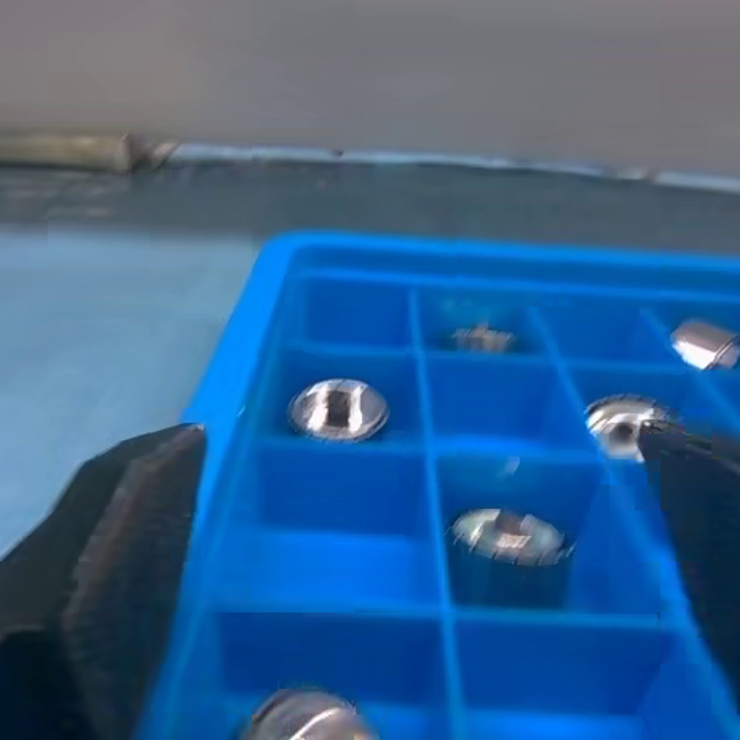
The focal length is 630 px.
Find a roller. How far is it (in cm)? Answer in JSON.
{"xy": [308, 729], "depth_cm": 11.7}
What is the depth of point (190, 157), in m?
0.572
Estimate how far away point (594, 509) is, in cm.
18.9
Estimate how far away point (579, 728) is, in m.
0.147
